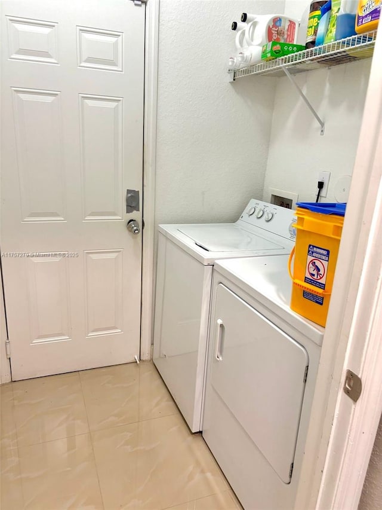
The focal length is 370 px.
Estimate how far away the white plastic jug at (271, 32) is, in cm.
184.5
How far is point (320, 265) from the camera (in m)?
1.029
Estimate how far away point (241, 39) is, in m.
2.018
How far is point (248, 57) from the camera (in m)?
1.927
